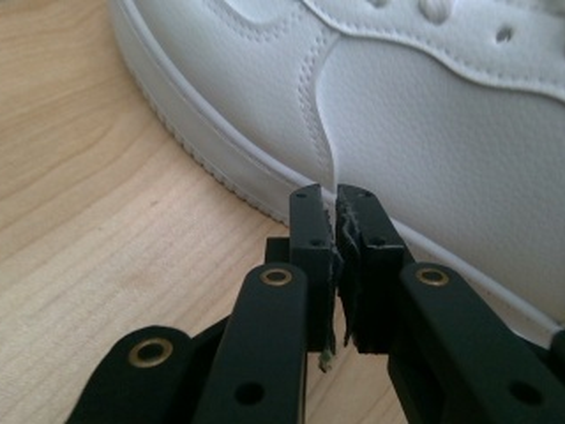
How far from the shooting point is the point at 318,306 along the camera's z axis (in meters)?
0.08

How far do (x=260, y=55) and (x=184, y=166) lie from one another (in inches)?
2.14

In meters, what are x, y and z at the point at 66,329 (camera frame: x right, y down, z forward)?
(-0.065, 0.036, 0.117)

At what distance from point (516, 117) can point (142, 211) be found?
0.386 ft

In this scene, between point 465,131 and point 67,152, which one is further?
point 67,152

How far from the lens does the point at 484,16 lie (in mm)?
91

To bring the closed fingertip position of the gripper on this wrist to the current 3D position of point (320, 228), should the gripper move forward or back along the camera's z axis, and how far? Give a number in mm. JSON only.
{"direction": "back", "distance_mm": 29}

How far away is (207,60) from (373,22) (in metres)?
0.05

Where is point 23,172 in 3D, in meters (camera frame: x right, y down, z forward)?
(-0.089, -0.014, 0.132)

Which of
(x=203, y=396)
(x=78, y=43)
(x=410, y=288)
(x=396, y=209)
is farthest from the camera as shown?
(x=78, y=43)

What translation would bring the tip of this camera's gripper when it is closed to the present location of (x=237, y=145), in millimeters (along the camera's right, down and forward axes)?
(-27, -24, 17)

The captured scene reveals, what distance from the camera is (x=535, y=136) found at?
89mm

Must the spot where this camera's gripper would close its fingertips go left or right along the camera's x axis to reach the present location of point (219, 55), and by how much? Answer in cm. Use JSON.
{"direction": "left", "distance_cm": 3.2}

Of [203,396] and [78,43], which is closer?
[203,396]

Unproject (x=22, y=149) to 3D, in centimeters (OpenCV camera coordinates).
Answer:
(-9.1, -2.2, 13.5)

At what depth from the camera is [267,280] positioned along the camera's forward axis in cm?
7.2

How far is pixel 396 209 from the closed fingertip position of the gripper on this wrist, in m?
0.02

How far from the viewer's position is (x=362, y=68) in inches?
4.11

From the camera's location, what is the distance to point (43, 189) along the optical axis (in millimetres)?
131

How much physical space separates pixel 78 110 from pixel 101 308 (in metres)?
0.08

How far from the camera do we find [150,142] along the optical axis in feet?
0.49

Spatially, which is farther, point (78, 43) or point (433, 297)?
point (78, 43)

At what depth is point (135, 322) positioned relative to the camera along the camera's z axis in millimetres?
122

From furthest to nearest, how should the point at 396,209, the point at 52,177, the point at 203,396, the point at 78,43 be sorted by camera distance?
the point at 78,43 → the point at 52,177 → the point at 396,209 → the point at 203,396

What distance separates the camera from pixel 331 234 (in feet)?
0.27

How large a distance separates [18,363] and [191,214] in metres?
0.07

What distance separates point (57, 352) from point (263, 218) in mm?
78
